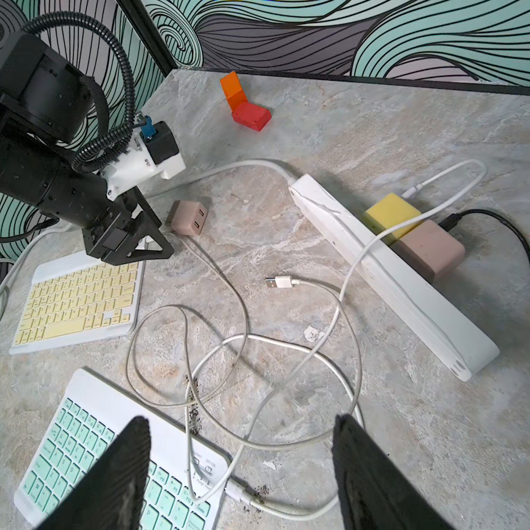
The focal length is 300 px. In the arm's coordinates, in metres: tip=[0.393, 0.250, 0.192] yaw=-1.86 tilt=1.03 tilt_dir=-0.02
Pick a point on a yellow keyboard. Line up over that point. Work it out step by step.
Yellow keyboard: pixel (81, 304)
Where the gripper would land: (331, 437)
Error right in the image ≈ -0.342 m
Error up in the image ≈ 0.162 m
Image right, in the arm's axes = (cos(yaw), sin(yaw)) = (cos(-1.86), sin(-1.86)) = (-0.285, -0.958)
Image up, in the arm's axes = (-sin(yaw), cos(yaw)) = (0.958, -0.285)
Move = error right × image right + error up × image up = -0.342 × (-0.285, -0.958) + 0.162 × (0.958, -0.285) = (0.253, 0.281) m
Goal = tip + move = (0.393, 0.250) + (0.253, 0.281) = (0.646, 0.531) m
Length of the move = √(0.253² + 0.281²) = 0.378 m
Lined up before the move (within 0.02 m)? 0.378 ≥ 0.02, so no
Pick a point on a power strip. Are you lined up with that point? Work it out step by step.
Power strip: pixel (458, 343)
Where the gripper would land: (331, 437)
Error right in the image ≈ 0.099 m
Error up in the image ≈ 0.052 m
Image right, in the arm's axes = (cos(yaw), sin(yaw)) = (cos(-1.86), sin(-1.86)) = (-0.285, -0.958)
Image up, in the arm's axes = (-sin(yaw), cos(yaw)) = (0.958, -0.285)
Move = error right × image right + error up × image up = 0.099 × (-0.285, -0.958) + 0.052 × (0.958, -0.285) = (0.022, -0.110) m
Goal = tip + move = (0.393, 0.250) + (0.022, -0.110) = (0.415, 0.140) m
Length of the move = √(0.022² + (-0.110)²) = 0.112 m
Lined up (within 0.02 m)? 0.112 ≥ 0.02, so no
